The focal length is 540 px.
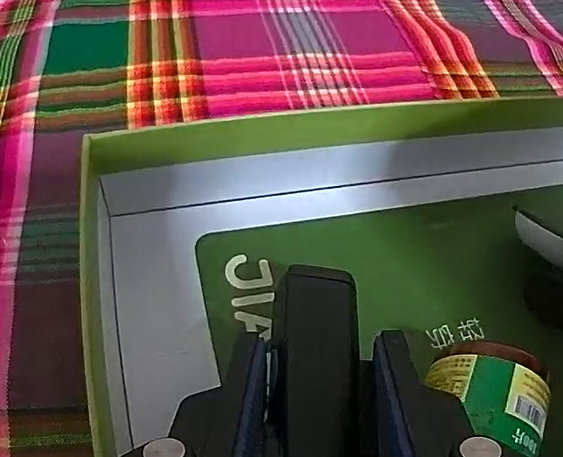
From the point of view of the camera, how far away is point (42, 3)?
0.760 ft

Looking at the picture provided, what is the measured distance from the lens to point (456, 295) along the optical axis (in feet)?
0.50

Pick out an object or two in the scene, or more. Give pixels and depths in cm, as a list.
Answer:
- black block (316, 359): 11.1 cm
- green-and-white box (377, 132): 15.8 cm

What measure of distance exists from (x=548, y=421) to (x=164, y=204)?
12.9cm

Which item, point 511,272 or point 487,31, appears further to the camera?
point 487,31

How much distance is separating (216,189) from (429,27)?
149 mm

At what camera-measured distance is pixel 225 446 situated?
8.1 cm

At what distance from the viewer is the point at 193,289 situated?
0.15 m

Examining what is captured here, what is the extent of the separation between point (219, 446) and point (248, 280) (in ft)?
0.24

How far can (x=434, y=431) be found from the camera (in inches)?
3.23

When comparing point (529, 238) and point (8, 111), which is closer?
point (529, 238)

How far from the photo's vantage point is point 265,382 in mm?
109

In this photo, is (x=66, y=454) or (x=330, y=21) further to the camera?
(x=330, y=21)

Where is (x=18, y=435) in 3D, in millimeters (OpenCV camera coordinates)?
(-68, 53, 119)

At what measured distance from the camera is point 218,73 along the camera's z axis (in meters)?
0.20

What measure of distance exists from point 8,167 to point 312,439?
137mm

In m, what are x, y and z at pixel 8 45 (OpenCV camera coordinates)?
(-0.124, -0.081, 0.210)

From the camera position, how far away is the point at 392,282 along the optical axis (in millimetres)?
154
